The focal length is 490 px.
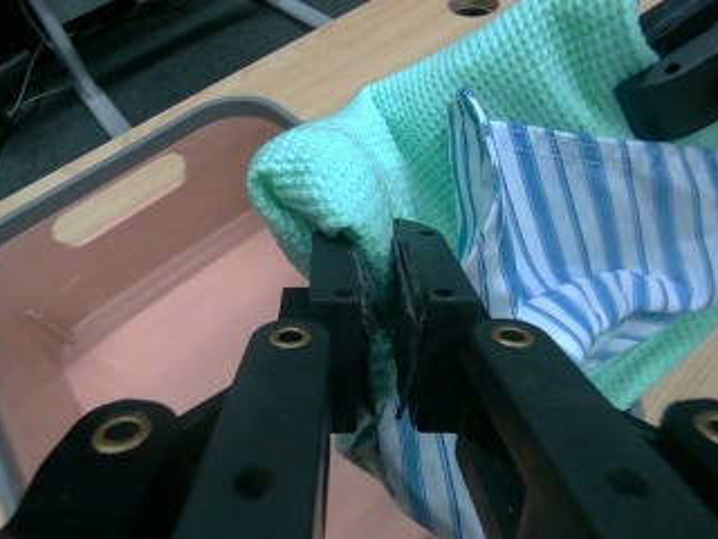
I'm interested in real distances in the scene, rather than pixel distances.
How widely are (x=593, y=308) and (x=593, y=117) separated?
4.5cm

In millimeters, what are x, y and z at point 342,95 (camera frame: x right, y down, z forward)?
(-15, -150, 419)

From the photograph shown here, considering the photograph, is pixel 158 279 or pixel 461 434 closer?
pixel 461 434

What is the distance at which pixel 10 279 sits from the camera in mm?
249

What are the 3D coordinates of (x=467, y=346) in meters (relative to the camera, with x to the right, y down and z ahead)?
(0.017, 0.012, 0.078)

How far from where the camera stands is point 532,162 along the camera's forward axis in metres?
0.116

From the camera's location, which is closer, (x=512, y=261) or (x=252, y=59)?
(x=512, y=261)

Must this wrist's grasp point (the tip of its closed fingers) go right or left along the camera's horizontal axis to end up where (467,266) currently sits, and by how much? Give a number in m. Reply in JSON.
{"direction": "right", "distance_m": 0.020}

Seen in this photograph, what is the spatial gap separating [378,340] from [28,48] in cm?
200.0

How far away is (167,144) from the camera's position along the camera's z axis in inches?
10.76

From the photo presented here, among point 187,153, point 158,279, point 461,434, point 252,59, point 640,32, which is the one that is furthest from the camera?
point 252,59

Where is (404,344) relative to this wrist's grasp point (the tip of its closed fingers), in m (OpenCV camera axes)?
(0.003, 0.012, -0.019)

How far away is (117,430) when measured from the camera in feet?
0.198

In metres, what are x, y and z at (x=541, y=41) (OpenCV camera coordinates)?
(0.046, -0.057, 0.123)

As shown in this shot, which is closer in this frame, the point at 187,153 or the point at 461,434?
the point at 461,434

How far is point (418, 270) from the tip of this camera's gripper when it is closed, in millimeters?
23

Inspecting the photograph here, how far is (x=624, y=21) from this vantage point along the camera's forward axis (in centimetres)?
11.0

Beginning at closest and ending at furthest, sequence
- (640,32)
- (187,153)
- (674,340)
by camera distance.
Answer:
(640,32) < (674,340) < (187,153)

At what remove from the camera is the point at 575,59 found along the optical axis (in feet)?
0.395

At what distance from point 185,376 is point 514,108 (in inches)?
9.20

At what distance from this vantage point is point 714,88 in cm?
11.9

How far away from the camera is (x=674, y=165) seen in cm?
12.4

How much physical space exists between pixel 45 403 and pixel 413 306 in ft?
0.748

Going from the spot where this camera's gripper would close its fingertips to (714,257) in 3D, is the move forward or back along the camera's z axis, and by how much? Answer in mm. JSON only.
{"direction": "forward", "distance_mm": 25}

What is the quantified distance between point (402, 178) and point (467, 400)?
0.232 feet

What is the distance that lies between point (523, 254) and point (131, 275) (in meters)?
0.263

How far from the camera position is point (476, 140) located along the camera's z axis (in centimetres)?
11.5
